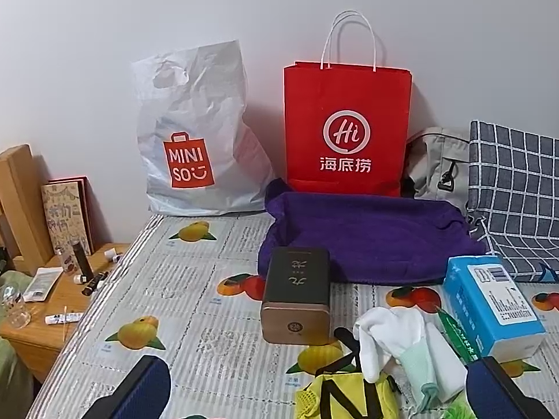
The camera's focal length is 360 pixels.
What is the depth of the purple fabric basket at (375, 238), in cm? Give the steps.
True span ≈ 34.2 cm
Edge pixels: (270, 227), (484, 254)
Apparent span = √((484 - 270)² + (254 - 227)²) = 216 px
Distance = focal length × true span / apparent span = 360 × 34.2 / 216 = 57.0 cm
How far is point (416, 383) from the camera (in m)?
0.33
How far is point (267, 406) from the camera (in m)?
0.36
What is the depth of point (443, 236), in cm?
62.3
